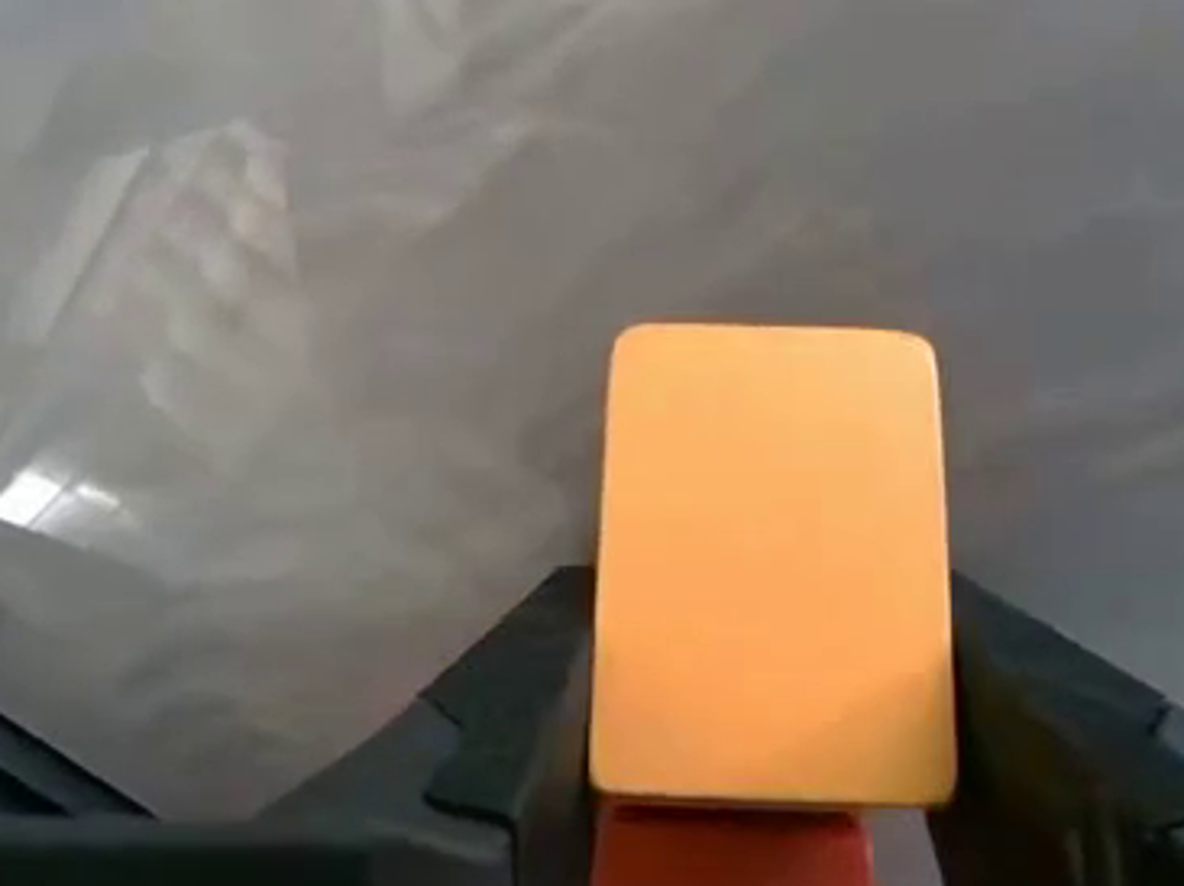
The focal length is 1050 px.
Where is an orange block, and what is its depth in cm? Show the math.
Pixel: (778, 609)
Edges: (772, 803), (782, 328)
Span in the image = sqrt((782 - 772)^2 + (803 - 328)^2) = 475 px
True span ≈ 4.0 cm
Depth = focal length * true span / span in the image = 1050 * 4.0 / 475 = 8.8 cm
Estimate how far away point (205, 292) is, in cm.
10.2
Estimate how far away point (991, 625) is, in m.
0.086
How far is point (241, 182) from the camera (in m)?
0.096
